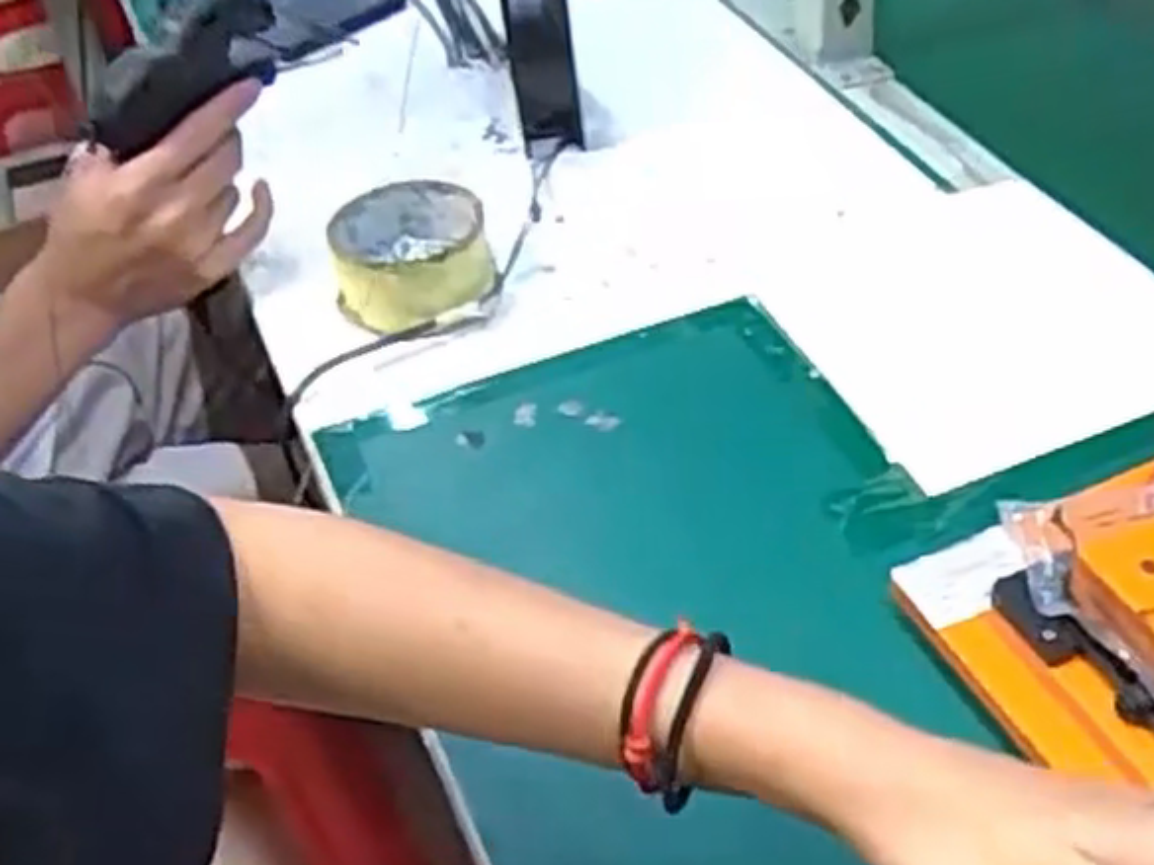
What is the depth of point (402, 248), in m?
0.72
